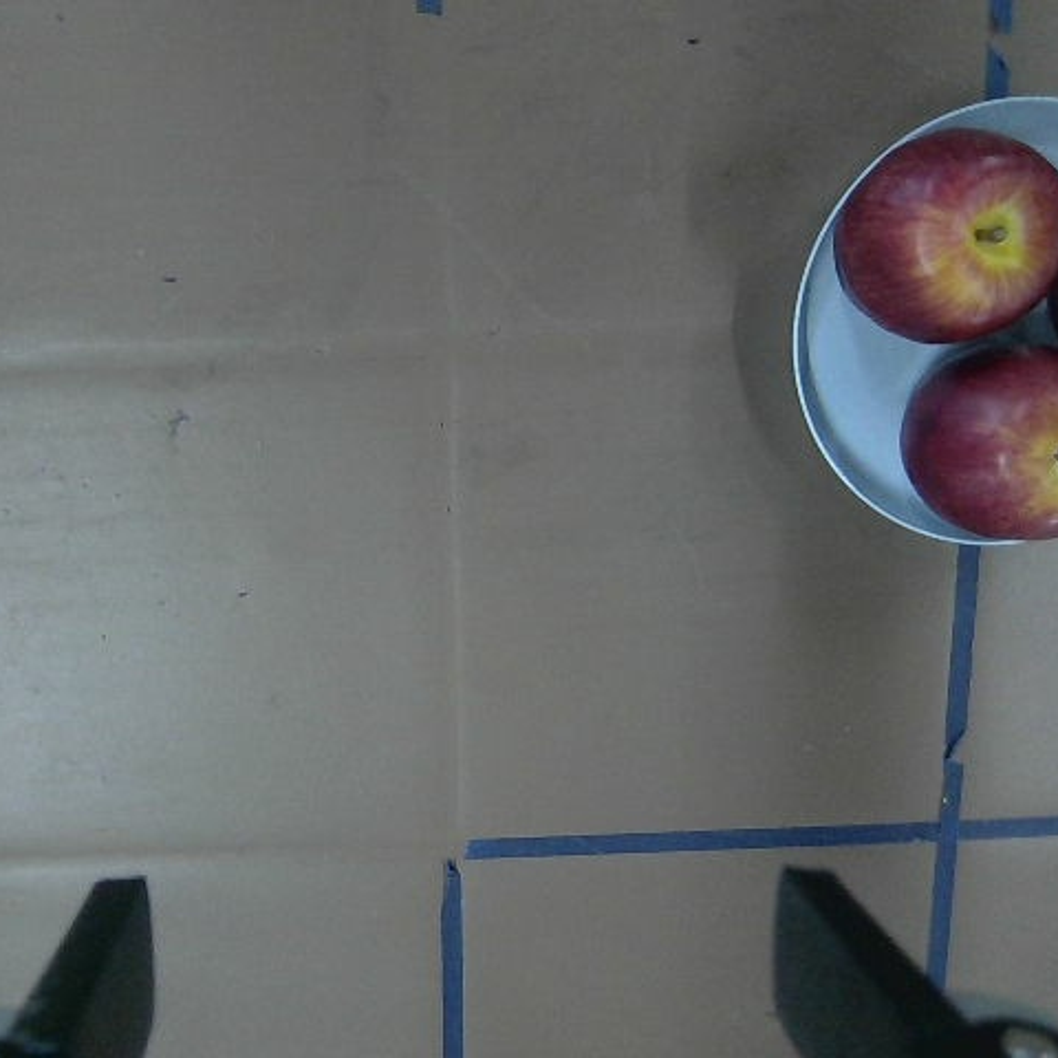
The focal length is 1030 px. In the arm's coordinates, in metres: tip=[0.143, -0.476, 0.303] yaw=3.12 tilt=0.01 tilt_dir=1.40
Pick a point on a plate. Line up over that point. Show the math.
Plate: pixel (858, 373)
Where the gripper would land: (410, 579)
Error right in the picture ≈ 0.192 m
Error up in the picture ≈ 0.087 m
Picture right, in the arm's axes = (cos(yaw), sin(yaw)) = (cos(3.12), sin(3.12)) = (-1.000, 0.022)
Picture up, in the arm's axes = (-sin(yaw), cos(yaw)) = (-0.022, -1.000)
Move = error right · picture right + error up · picture up = 0.192 · (-1.000, 0.022) + 0.087 · (-0.022, -1.000) = (-0.194, -0.083) m
Target = tip + move = (0.143, -0.476) + (-0.194, -0.083) = (-0.051, -0.559) m
Distance to move = √((-0.194)² + (-0.083)²) = 0.211 m
Already lined up (within 0.02 m)? 0.211 ≥ 0.02, so no
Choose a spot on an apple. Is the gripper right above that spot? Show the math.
Apple: pixel (953, 232)
Where the gripper would land: (410, 579)
Error right in the picture ≈ 0.194 m
Error up in the picture ≈ 0.135 m
Picture right, in the arm's axes = (cos(yaw), sin(yaw)) = (cos(3.12), sin(3.12)) = (-1.000, 0.022)
Picture up, in the arm's axes = (-sin(yaw), cos(yaw)) = (-0.022, -1.000)
Move = error right · picture right + error up · picture up = 0.194 · (-1.000, 0.022) + 0.135 · (-0.022, -1.000) = (-0.197, -0.131) m
Target = tip + move = (0.143, -0.476) + (-0.197, -0.131) = (-0.054, -0.607) m
Distance to move = √((-0.197)² + (-0.131)²) = 0.237 m
Lined up (within 0.02 m)? 0.237 ≥ 0.02, so no
